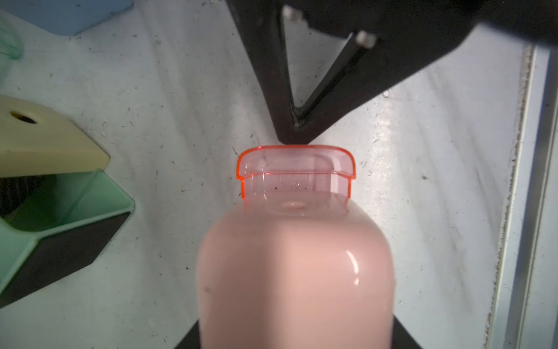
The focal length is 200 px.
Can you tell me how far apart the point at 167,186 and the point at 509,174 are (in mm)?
207

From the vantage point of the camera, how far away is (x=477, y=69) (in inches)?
4.43

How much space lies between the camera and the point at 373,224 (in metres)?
0.12

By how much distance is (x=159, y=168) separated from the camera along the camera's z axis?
121mm

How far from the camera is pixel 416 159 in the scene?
4.61 inches

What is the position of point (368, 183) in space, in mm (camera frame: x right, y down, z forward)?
(48, 4, 119)

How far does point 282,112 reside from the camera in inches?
3.32

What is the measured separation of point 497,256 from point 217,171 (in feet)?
0.59

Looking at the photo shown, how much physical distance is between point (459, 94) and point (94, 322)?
26.6 centimetres

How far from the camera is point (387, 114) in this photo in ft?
0.38

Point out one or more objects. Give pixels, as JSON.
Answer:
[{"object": "tray", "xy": [295, 169]}]

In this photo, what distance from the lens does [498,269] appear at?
12.2 centimetres

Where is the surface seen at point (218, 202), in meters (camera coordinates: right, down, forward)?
(-0.043, 0.016, 0.121)

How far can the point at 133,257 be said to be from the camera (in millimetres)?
126

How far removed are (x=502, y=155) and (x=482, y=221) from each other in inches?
1.52
